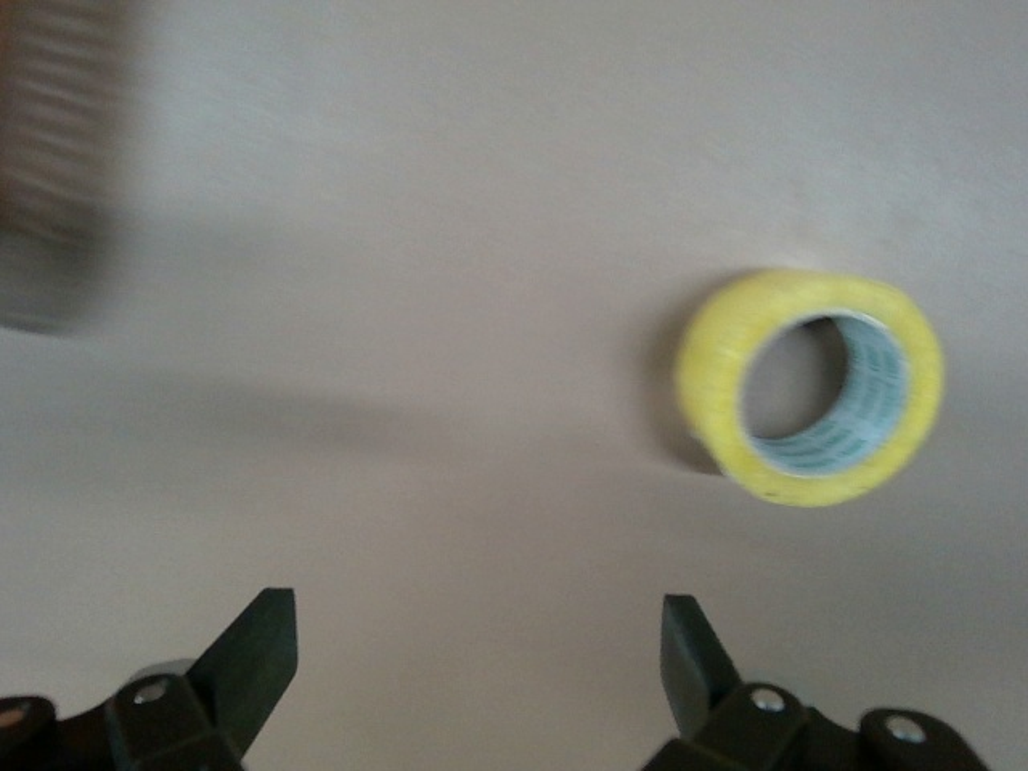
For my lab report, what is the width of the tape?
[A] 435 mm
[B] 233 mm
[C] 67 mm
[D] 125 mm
[D]
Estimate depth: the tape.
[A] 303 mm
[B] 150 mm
[A]
